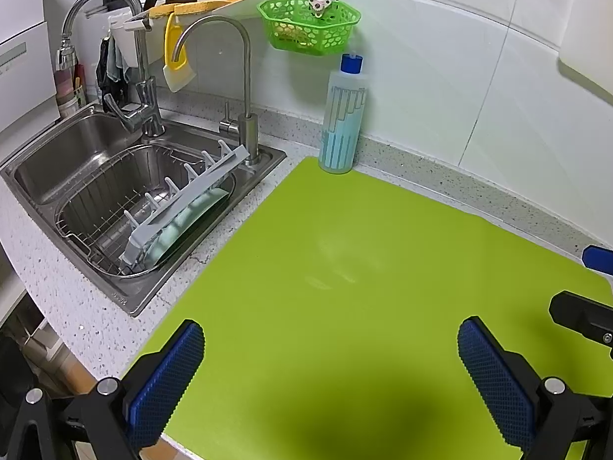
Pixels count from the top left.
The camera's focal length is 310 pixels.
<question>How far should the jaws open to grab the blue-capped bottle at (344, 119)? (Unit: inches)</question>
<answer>Roughly 2.4 inches</answer>
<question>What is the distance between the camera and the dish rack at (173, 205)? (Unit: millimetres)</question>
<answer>Roughly 321 millimetres</answer>
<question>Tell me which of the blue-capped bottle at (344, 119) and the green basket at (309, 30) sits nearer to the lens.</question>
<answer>The green basket</answer>
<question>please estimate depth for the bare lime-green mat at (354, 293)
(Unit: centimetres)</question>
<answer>Roughly 37.5 centimetres</answer>
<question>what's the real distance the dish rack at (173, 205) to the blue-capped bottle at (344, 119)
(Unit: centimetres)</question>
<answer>Roughly 29.0 centimetres</answer>
